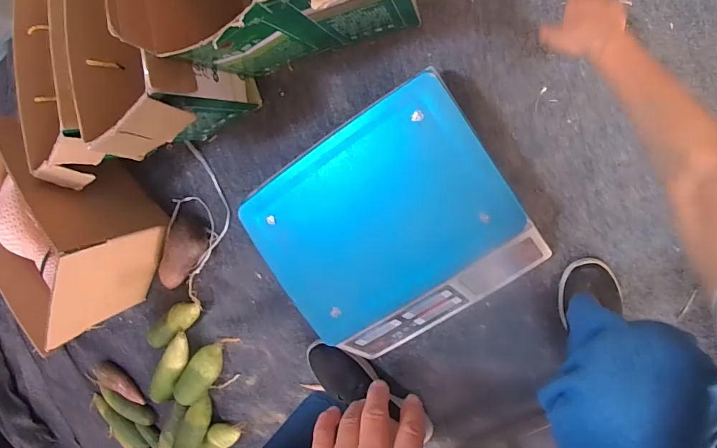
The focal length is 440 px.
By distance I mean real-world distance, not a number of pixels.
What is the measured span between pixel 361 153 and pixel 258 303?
361mm

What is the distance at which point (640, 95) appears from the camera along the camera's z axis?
313 millimetres

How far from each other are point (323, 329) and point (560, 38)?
486 mm

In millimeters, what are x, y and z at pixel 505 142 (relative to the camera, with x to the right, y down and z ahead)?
(202, -113, 580)

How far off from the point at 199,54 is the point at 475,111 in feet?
1.27

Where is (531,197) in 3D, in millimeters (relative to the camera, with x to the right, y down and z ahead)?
(242, -36, 587)

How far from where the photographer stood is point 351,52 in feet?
2.04

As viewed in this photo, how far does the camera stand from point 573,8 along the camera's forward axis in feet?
1.34

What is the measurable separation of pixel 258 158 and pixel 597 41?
0.53m

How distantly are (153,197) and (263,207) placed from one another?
0.31 meters

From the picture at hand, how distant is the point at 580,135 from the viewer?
55.2cm

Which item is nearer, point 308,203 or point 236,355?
point 308,203

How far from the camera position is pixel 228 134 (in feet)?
2.35

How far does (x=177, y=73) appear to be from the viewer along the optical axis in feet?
1.55

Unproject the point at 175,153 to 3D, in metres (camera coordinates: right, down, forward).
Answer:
(-0.339, -0.112, 0.748)

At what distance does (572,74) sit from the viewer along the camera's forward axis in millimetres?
540

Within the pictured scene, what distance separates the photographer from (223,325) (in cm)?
78.3

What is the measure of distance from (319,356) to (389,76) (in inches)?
17.88

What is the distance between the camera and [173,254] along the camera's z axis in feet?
2.35
